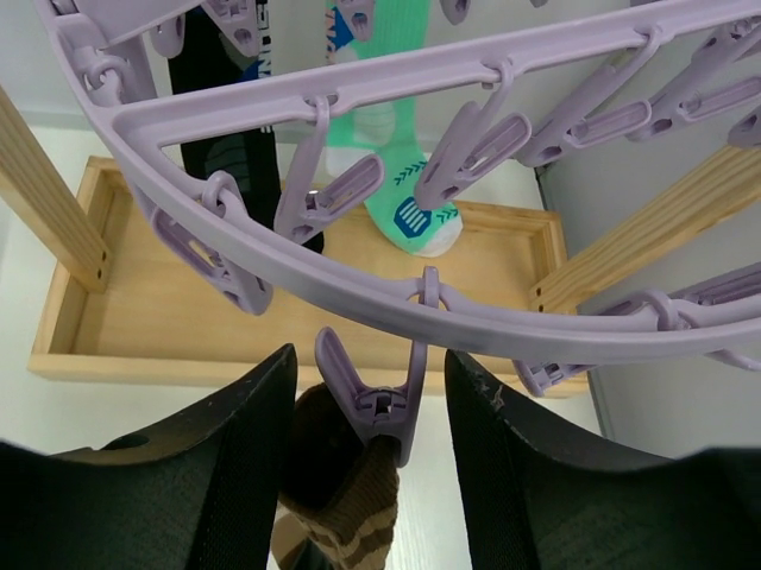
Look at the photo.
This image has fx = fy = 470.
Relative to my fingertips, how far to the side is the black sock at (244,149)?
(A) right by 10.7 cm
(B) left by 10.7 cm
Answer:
(B)
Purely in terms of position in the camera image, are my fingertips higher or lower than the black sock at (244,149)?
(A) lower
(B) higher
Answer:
(A)
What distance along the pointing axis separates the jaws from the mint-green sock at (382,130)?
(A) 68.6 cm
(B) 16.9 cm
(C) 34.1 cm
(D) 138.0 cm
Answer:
(C)
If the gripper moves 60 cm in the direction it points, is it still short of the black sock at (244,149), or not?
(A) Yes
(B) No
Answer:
(B)
